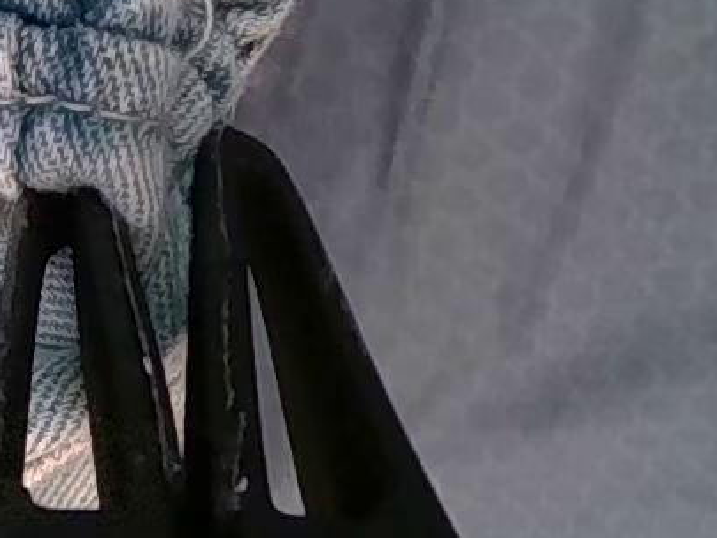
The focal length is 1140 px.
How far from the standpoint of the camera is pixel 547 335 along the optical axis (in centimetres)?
21.8

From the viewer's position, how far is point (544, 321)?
0.22m

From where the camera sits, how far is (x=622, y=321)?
0.22 m

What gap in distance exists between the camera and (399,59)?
0.613 ft

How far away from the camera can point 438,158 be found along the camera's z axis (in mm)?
197

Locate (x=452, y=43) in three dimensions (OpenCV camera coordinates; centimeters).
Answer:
(1.4, -3.5, 18.5)

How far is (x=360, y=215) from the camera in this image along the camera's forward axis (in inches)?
8.04

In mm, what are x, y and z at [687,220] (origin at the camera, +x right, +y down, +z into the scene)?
(51, -9, 204)

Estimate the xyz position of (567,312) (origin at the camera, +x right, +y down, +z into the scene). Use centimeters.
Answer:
(3.4, 0.7, 21.6)

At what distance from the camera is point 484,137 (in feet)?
0.64

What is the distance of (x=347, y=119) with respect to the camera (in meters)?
0.19

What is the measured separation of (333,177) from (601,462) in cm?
7.9

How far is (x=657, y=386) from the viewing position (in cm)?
22.5
